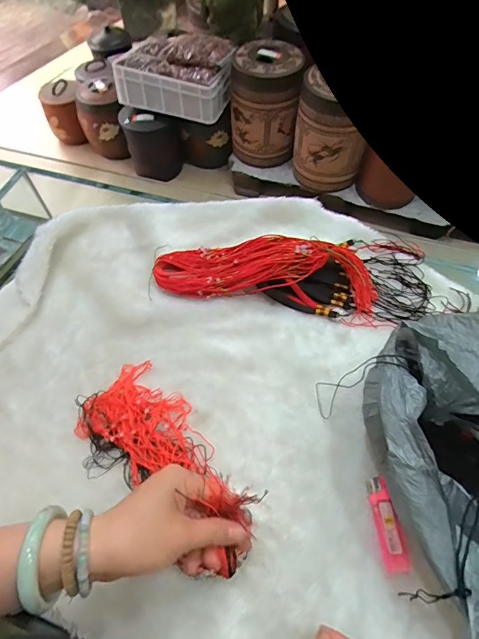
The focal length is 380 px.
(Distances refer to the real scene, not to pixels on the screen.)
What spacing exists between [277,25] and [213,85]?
0.702 metres

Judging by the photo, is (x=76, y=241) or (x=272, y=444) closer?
(x=272, y=444)

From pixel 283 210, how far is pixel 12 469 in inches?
18.42

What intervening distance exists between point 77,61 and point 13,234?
220.7 centimetres

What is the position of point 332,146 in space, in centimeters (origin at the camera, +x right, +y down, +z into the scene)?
(36.4, -68.1, 149.5)

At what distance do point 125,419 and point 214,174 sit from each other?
1.737m

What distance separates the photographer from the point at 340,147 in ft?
4.911

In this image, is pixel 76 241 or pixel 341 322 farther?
pixel 76 241

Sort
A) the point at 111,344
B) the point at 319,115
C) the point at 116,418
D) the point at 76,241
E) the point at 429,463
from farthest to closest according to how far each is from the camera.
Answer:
the point at 319,115 → the point at 76,241 → the point at 111,344 → the point at 116,418 → the point at 429,463

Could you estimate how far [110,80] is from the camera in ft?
5.985

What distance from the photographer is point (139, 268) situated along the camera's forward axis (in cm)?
51.1

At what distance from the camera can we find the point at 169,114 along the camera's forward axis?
5.615ft

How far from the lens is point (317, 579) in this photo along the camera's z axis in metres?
0.343

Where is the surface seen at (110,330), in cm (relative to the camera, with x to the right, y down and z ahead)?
(-15.9, 1.4, 47.1)

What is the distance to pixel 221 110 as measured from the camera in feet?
5.475

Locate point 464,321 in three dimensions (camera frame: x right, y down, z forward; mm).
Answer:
(244, 2, 413)

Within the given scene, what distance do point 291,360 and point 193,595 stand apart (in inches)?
9.80

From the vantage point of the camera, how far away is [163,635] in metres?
0.323

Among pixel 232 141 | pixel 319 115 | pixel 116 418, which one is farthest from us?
pixel 232 141

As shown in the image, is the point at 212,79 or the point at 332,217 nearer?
the point at 332,217

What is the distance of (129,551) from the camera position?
0.267m

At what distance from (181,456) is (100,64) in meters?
2.368

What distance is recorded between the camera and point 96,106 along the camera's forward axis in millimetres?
1838
